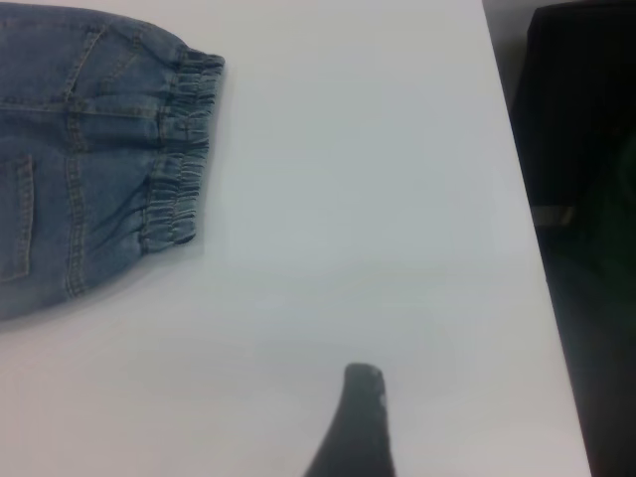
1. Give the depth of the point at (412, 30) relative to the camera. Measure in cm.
Around 62.3 centimetres.
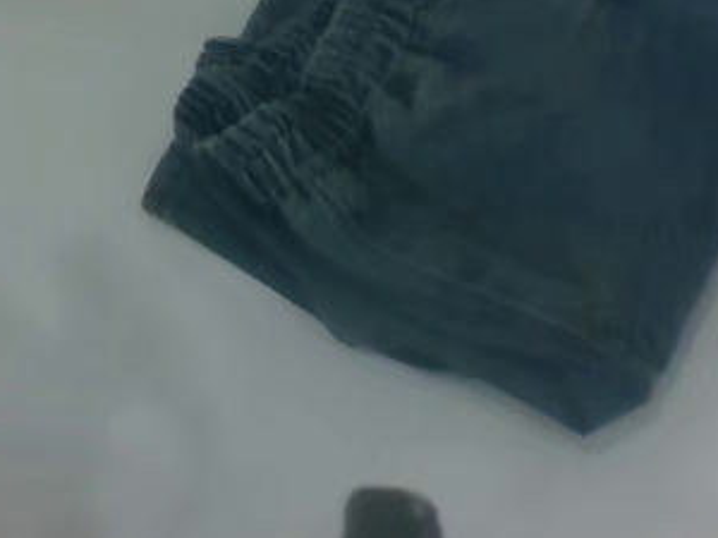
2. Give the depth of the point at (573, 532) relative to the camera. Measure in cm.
Around 59.0 centimetres.
